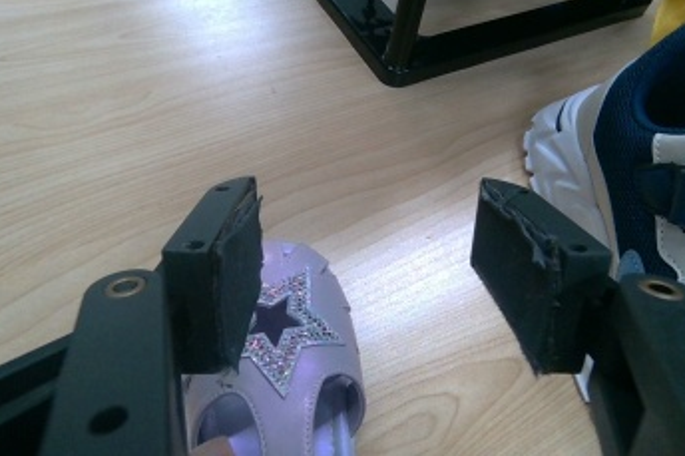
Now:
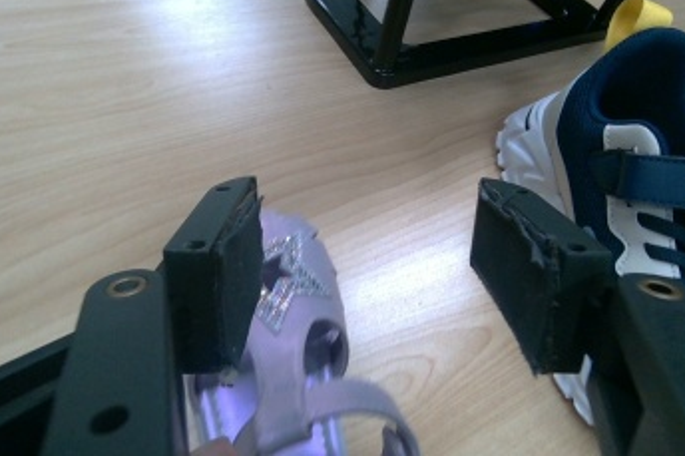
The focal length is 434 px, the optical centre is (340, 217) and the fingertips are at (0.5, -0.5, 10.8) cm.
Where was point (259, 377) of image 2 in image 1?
[265, 449]
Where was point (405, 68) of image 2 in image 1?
[421, 62]
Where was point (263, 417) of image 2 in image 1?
out of view
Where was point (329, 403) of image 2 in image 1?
out of view
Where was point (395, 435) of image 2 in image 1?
out of view
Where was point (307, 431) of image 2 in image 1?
out of view
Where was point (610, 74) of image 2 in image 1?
[659, 71]
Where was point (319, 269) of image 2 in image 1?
[330, 309]
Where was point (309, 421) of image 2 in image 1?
out of view
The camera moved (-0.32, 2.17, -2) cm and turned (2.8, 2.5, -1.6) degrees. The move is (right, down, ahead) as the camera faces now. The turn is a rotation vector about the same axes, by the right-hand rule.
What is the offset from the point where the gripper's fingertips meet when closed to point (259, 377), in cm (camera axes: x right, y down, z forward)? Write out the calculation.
Same point in image 1: (265, 449)
Lens distortion: small
With the camera's turn undone = (265, 449) rotated by (-2.8, -2.5, 1.6) degrees = (236, 477)
Shift in y = 477 - 377 = 100 px
Pixels from centre = 477 - 217 = 260 px
Depth = (focal length × move down - pixels from centre × move ahead) / shift = (434 × 2.17 - 260 × (-2)) / 100 = (941.78 - (-520)) / 100 = 1461.78 / 100 = 14.6 cm
Right of the camera = (x - centre x) × depth / focal length = (259 - 340) × 14.6 / 434 = -2.7 cm
Down from the camera = (y - centre y) × depth / focal length = (377 - 217) × 14.6 / 434 = 5.4 cm
From the fingertips = (right, down, depth) - fingertips = (-2.7, 5.4, 14.6) - (0.5, -0.5, 10.8) = (-3.2, 5.9, 3.8) cm
If I closed now, would that point be between the fingertips? no
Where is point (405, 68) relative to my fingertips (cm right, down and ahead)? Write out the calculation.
Same point in image 1: (421, 62)
Lens distortion: small
With the camera's turn undone = (421, 62) rotated by (-2.8, -2.5, 1.6) degrees = (404, 89)
Shift in y = 89 - 68 = 21 px
Pixels from centre = 89 - 217 = -128 px
Depth = (focal length × move down - pixels from centre × move ahead) / shift = (434 × 2.17 - (-128) × (-2)) / 21 = (941.78 - 256) / 21 = 685.78 / 21 = 32.7 cm
Right of the camera = (x - centre x) × depth / focal length = (405 - 340) × 32.7 / 434 = 4.9 cm
Down from the camera = (y - centre y) × depth / focal length = (68 - 217) × 32.7 / 434 = -11.2 cm
From the fingertips = (right, down, depth) - fingertips = (4.9, -11.2, 32.7) - (0.5, -0.5, 10.8) = (4.4, -10.7, 21.9) cm
If I closed now, would that point be between the fingertips? no
